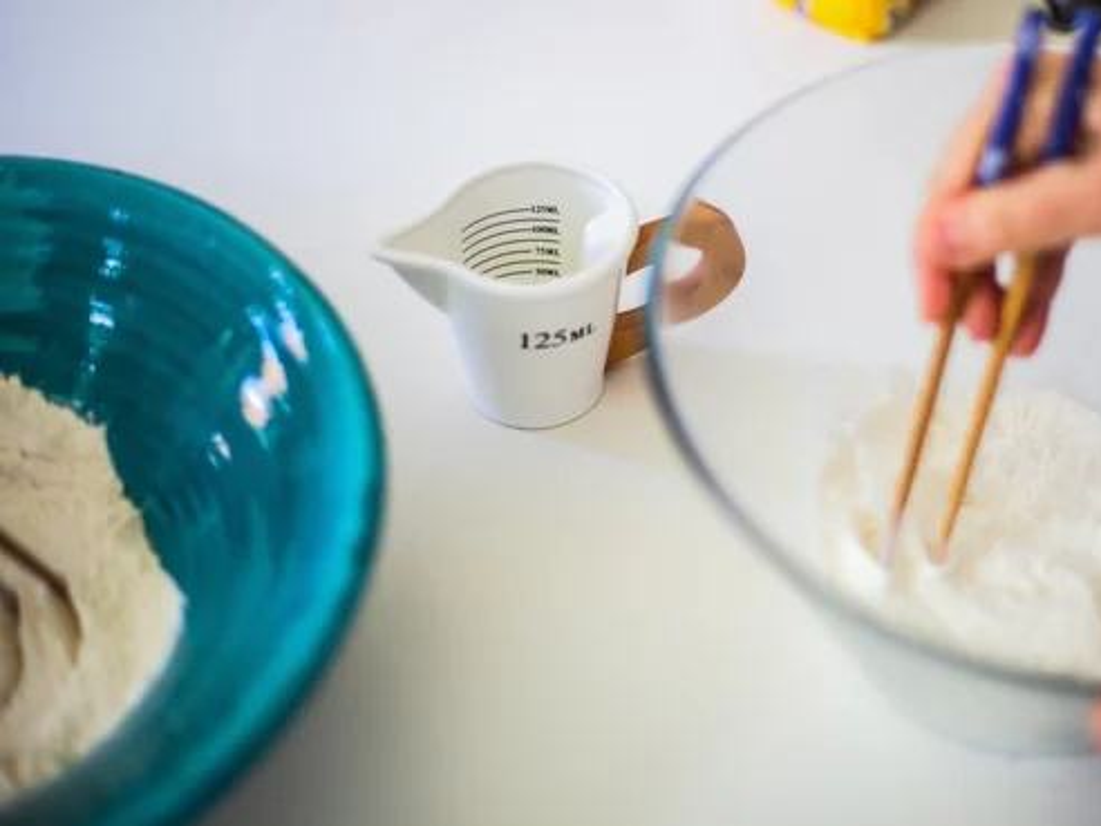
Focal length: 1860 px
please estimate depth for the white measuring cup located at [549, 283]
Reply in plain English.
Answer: The camera sees the white measuring cup located at [549, 283] at a depth of 54.9 centimetres.
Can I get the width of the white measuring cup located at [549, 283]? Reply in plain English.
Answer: The width across the white measuring cup located at [549, 283] works out to 10.0 centimetres.
